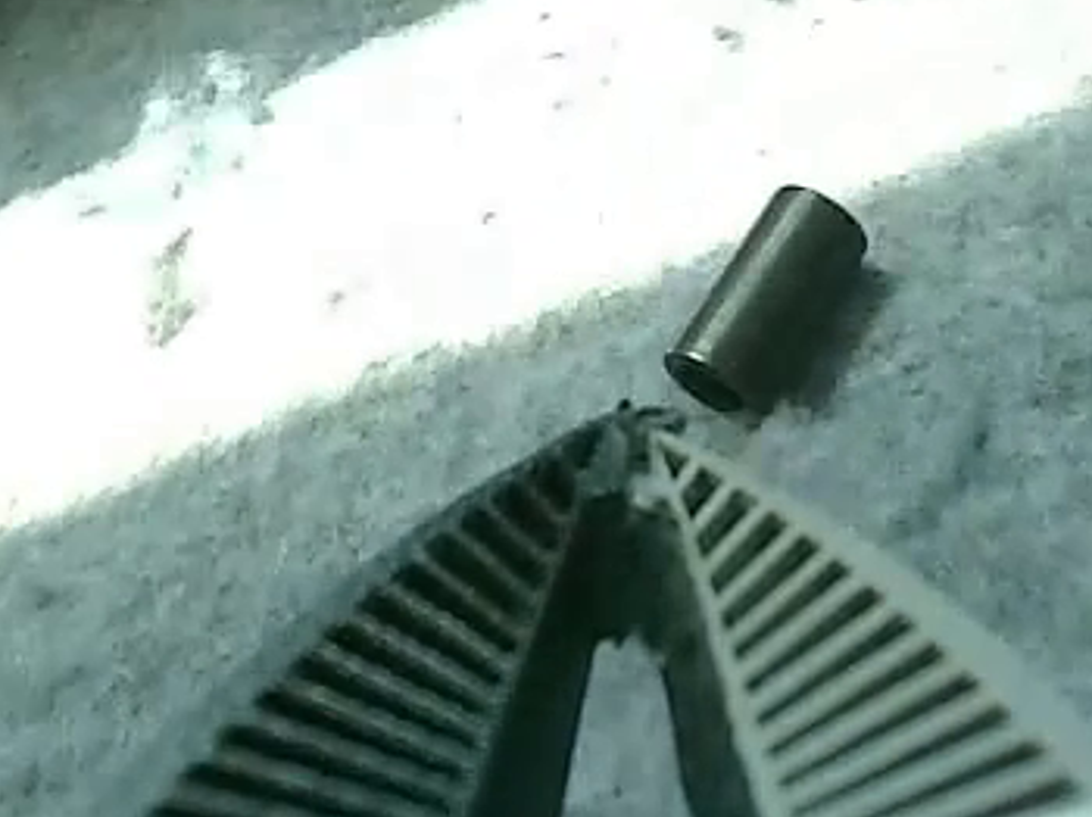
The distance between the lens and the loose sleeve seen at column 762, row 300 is 21 centimeters.
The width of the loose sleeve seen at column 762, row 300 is 2 centimeters.
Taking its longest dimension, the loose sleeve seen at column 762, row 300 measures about 4 centimeters.
